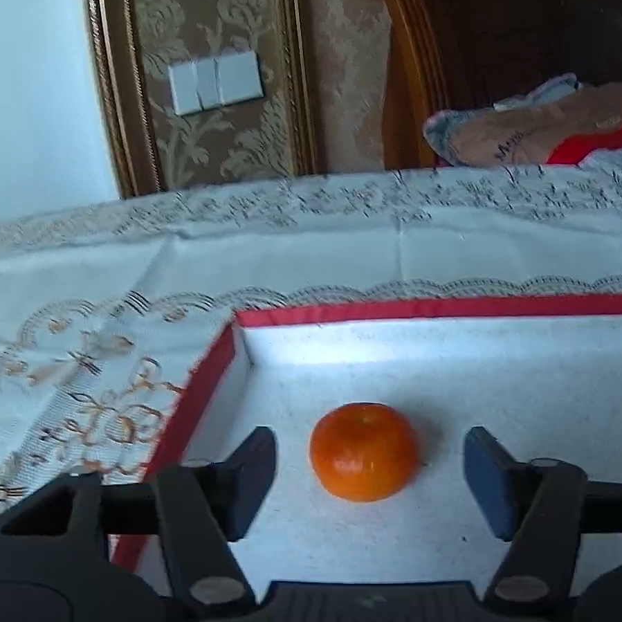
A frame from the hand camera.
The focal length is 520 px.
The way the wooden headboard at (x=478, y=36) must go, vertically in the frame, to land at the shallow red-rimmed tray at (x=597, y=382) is down.
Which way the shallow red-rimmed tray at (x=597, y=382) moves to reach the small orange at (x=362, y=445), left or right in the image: left.
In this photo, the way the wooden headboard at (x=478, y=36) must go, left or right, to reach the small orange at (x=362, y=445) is left.
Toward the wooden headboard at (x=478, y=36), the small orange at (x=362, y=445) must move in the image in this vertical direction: up.
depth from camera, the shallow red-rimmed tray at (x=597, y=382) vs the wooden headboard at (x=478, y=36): closer
